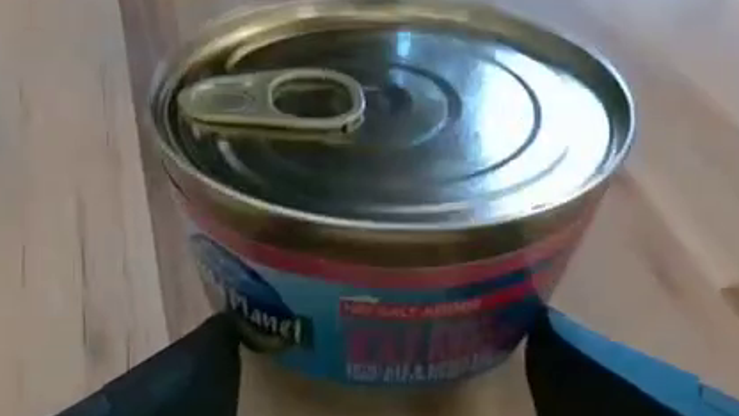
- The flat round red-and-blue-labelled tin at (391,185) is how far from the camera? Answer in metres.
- 0.09 m
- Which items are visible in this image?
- The image shows a round tin with a pull tab, two gripper fingers and a wooden surface.
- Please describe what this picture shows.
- The picture shows a round, labelled tin with a ring-pull lid positioned between the two dark and blue fingers of a gripper, above a pale wooden surface.
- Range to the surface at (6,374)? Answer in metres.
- 0.12 m
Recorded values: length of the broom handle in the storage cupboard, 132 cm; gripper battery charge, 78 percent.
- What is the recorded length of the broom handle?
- 132 cm
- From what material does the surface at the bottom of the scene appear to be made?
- The surface appears to be made of wood.
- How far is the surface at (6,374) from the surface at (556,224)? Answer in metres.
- 0.12 m
